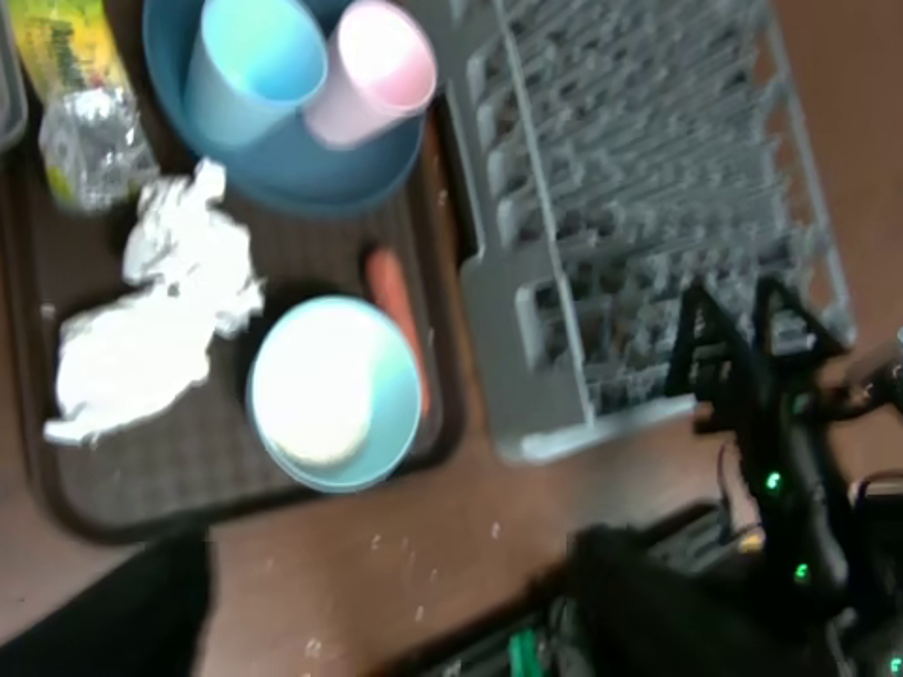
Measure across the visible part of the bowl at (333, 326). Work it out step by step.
Real size ~ 12.2 cm
Edges: (333, 298), (333, 491)
Apparent size = 491 - 298 = 193 px
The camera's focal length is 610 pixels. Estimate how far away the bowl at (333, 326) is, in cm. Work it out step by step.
Depth = focal length * real size / apparent size = 610 * 12.2 / 193 = 38.6 cm
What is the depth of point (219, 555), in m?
0.373
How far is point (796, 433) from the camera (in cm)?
37.4
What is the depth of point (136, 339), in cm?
34.2
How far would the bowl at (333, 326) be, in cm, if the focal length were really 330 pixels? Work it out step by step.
Depth = focal length * real size / apparent size = 330 * 12.2 / 193 = 20.9 cm
